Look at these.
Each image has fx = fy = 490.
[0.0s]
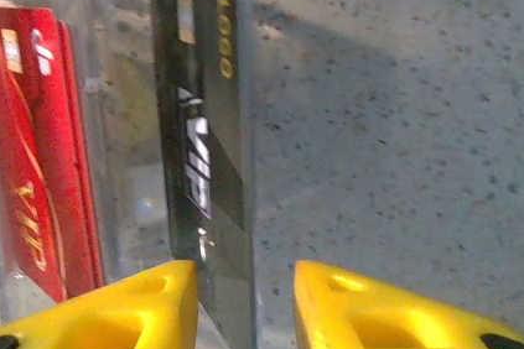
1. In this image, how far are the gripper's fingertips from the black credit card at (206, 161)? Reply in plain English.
From the end effector fingertips to the black credit card at (206, 161) it is 3.0cm.
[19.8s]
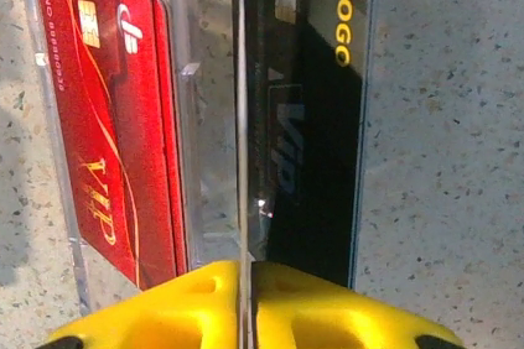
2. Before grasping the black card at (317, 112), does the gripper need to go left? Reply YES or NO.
NO.
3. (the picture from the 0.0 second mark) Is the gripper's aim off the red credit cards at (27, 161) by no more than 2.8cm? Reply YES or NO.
NO.
